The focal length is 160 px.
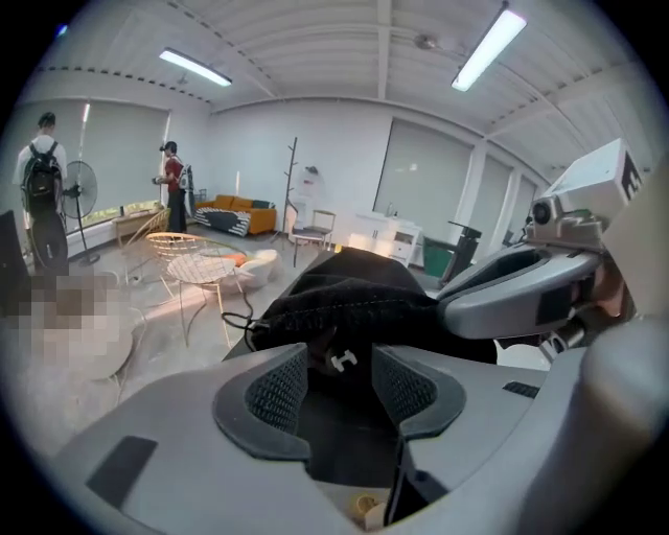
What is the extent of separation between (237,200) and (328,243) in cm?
215.9

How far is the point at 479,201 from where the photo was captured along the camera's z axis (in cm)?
230.1

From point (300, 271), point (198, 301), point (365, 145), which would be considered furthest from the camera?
point (365, 145)

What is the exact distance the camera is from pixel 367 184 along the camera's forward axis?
258.9 cm

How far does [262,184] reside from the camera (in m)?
2.803

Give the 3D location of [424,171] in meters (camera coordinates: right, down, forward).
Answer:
(1.525, -1.707, 2.401)

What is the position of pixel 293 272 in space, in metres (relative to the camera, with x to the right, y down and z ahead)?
(-0.563, 0.067, 1.867)

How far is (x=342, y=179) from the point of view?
2.598 m

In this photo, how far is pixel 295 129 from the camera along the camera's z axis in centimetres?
235.1

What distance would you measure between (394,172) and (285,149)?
206.3 centimetres

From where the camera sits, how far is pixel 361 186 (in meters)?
2.611

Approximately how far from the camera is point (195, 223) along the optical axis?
8.928ft

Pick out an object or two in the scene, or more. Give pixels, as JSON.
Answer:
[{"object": "black drawstring cloth bag", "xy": [356, 298]}, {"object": "small white toggle", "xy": [342, 361]}]

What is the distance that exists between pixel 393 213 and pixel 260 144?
295.9 centimetres

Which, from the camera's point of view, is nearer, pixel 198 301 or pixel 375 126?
pixel 198 301

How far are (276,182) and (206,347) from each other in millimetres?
2964

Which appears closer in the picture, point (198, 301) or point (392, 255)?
point (198, 301)

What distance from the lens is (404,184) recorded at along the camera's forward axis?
2536mm
